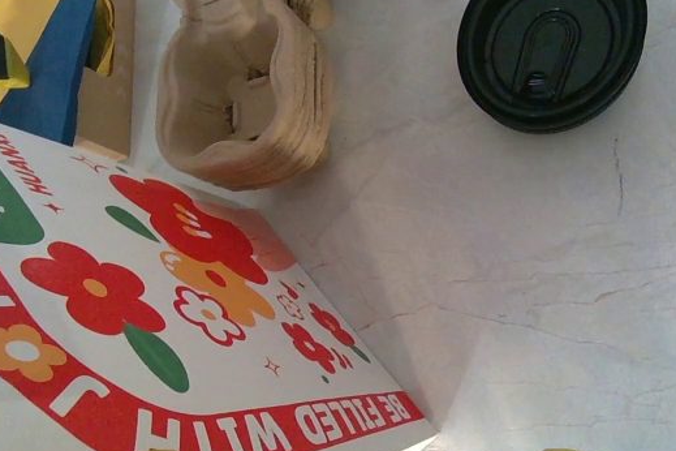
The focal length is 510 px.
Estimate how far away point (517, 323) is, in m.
0.287
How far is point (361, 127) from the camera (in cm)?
35.3
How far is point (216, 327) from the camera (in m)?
0.198
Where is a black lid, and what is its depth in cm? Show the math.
Location: (549, 37)
Edge pixels: (457, 50), (641, 50)
Apparent size = 641 − 457 = 184 px
Real size ≈ 8.9 cm
Distance = focal length × real size ÷ apparent size = 510 × 8.9 ÷ 184 = 24.7 cm
